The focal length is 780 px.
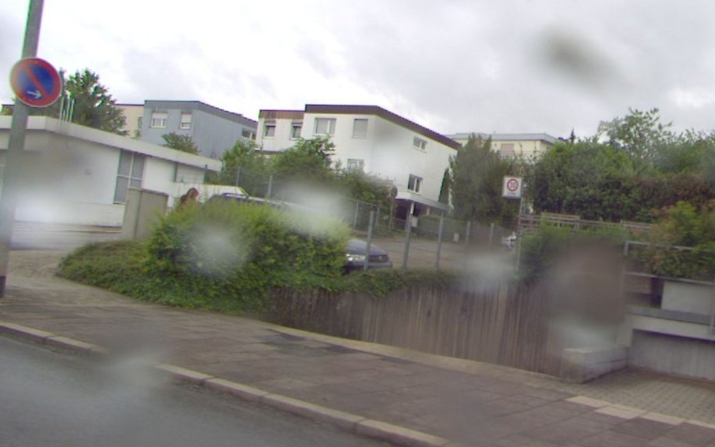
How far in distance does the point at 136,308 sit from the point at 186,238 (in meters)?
1.62

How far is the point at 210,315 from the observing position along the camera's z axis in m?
11.9

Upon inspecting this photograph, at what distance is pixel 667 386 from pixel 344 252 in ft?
21.4

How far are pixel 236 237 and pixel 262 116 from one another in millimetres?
49640

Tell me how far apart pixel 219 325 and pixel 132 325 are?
114 cm

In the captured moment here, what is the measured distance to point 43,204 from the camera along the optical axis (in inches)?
1346

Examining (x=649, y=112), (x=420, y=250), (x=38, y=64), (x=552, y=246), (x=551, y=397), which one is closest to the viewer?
(x=551, y=397)

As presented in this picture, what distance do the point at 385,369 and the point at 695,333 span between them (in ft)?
16.7

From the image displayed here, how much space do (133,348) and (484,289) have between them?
1184cm

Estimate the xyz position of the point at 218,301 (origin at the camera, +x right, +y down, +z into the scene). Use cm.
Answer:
(-213, 120, 1297)

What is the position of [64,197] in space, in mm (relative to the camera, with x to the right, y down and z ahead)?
(-11587, -932, 34803)

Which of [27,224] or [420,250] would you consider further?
[27,224]

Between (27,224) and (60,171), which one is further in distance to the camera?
(60,171)

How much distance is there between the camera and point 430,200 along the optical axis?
51.5 m

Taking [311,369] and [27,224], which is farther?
[27,224]

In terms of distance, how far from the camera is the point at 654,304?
38.0 ft

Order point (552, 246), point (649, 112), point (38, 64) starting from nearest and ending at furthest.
point (38, 64), point (552, 246), point (649, 112)

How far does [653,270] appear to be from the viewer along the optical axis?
36.7 feet

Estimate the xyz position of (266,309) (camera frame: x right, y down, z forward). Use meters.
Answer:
(-1.48, 1.41, 13.68)

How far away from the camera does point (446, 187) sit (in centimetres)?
5648

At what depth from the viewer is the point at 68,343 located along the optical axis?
848cm

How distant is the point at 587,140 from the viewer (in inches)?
1366

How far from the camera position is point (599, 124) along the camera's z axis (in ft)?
216
